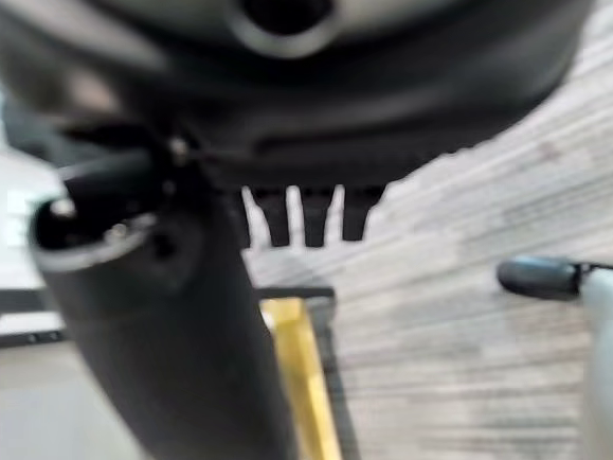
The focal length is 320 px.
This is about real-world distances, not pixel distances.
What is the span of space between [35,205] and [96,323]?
21mm

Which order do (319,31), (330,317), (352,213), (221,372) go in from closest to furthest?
(319,31), (221,372), (352,213), (330,317)

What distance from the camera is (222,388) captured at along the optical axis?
6.4cm

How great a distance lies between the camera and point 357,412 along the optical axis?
27.70 inches

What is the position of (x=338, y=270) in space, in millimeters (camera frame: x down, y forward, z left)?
(98, 761, -77)

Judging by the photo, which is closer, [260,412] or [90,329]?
[90,329]

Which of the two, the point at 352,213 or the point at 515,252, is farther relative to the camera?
the point at 515,252

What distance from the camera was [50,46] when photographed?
0.039m

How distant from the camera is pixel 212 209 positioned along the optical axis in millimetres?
61

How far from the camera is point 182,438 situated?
0.066 m

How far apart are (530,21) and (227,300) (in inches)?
2.45

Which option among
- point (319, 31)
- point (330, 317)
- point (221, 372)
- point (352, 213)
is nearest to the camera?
point (319, 31)

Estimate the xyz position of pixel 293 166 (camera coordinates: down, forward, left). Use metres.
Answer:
(-0.012, 0.063, 0.002)

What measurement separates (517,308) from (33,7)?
2.222 ft

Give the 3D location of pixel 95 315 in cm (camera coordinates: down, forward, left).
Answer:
(1.3, 5.0, 3.3)

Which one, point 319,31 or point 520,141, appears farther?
point 520,141

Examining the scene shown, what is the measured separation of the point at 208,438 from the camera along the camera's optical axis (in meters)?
0.068

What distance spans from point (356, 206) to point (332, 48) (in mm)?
79

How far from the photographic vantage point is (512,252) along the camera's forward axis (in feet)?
1.863

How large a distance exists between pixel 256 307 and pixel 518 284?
0.615m

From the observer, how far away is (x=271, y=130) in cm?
5.0

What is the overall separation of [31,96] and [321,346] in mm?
797

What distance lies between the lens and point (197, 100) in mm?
46
